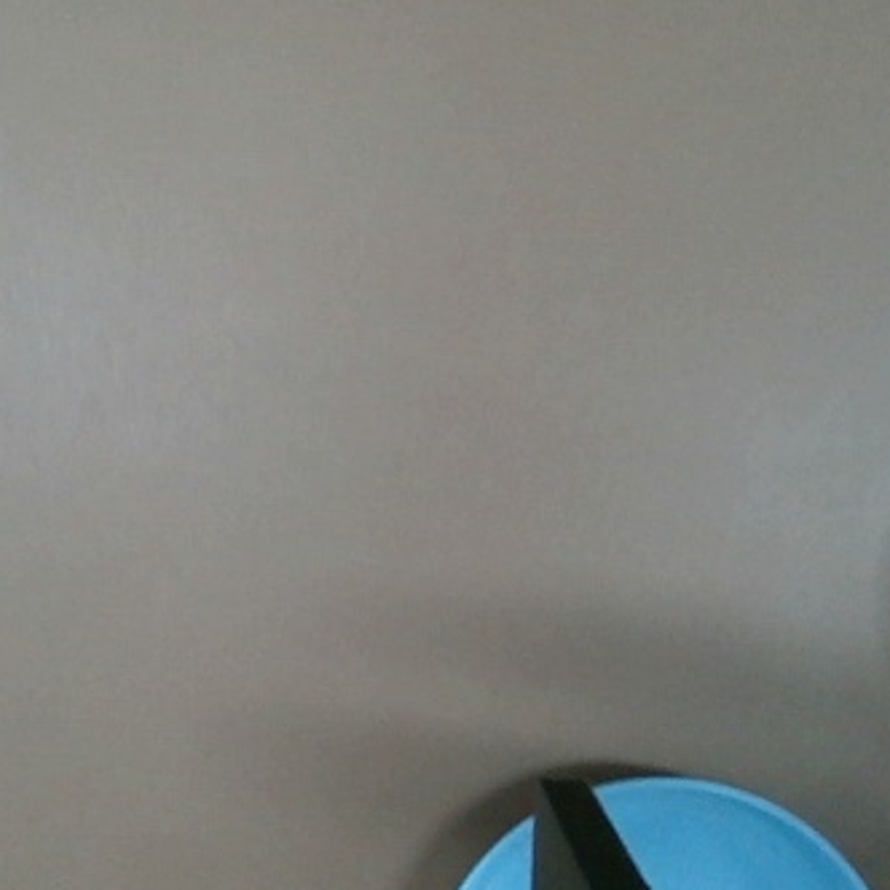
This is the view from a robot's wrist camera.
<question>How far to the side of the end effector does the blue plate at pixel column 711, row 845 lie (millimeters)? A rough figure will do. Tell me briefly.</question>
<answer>Approximately 188 mm right.</answer>
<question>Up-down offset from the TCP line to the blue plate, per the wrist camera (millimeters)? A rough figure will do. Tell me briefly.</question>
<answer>Offset is 137 mm down.</answer>
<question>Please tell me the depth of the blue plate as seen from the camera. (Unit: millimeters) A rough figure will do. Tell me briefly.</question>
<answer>It's about 441 mm away.</answer>
